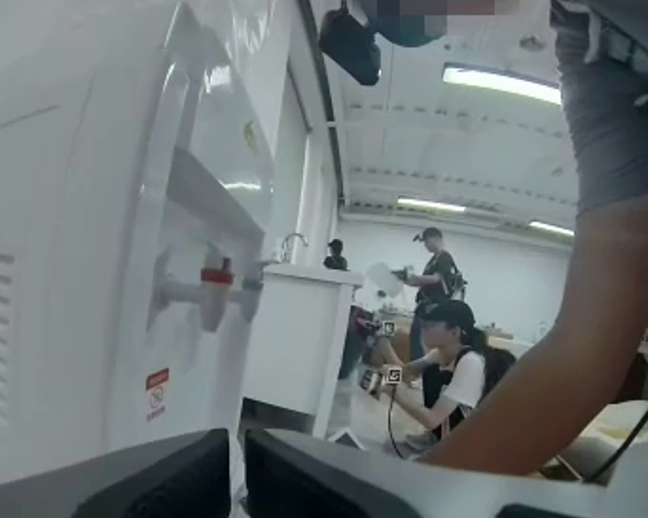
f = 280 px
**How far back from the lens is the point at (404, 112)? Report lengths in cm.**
338

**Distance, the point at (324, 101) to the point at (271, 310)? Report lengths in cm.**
273

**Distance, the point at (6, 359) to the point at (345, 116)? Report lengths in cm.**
381

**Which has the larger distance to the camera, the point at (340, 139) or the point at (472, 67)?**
point at (340, 139)

